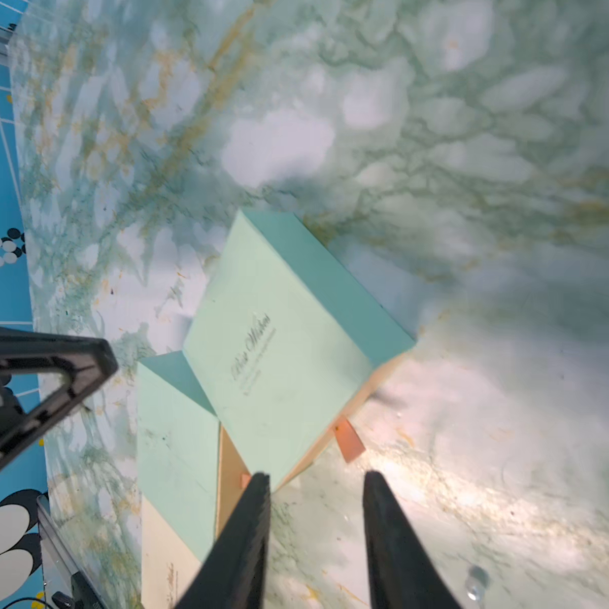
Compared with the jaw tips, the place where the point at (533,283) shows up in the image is higher.
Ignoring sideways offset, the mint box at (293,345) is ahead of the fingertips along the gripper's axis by 0.052 m.
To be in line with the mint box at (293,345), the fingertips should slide 0.006 m left.
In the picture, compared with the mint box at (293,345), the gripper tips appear lower.
